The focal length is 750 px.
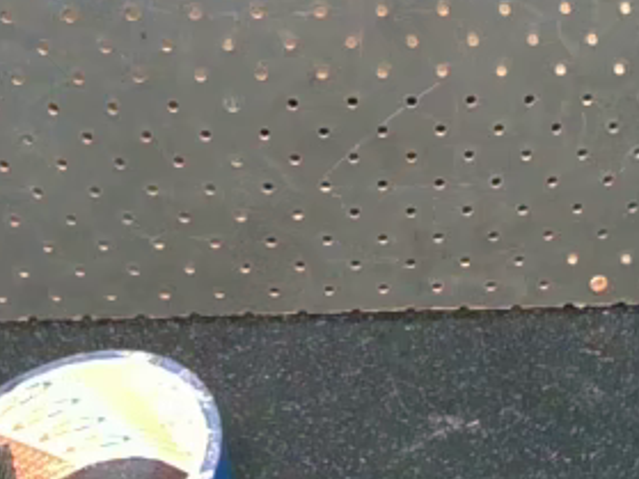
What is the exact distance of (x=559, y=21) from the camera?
12.00 inches

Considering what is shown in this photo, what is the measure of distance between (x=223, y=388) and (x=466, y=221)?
13.2 cm

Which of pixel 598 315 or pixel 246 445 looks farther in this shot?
pixel 598 315

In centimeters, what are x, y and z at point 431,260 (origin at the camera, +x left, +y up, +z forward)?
(-5.4, -1.0, 35.2)

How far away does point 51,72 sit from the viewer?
32.5 cm

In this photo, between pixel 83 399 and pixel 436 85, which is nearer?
pixel 83 399

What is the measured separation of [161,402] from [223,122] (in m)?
0.12

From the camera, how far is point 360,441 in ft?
0.98

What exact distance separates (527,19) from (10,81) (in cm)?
22.1

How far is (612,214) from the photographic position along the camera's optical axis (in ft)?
1.11

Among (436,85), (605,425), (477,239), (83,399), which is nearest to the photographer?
(83,399)

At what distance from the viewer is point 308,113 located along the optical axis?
326mm

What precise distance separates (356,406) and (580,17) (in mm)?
188

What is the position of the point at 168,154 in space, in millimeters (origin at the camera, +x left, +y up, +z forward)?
(66, 38, 337)

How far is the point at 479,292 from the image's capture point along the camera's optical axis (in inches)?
14.09

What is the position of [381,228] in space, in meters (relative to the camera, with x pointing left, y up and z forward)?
(-0.029, 0.005, 0.346)

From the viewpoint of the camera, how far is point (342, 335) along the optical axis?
1.161 ft

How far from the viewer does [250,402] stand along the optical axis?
321 millimetres

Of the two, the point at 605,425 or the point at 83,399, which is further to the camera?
the point at 605,425

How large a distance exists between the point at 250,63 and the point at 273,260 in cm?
9.3

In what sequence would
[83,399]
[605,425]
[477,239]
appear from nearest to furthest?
[83,399] → [605,425] → [477,239]

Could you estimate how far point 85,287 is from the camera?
0.37 meters

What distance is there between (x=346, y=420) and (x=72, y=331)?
0.14 metres
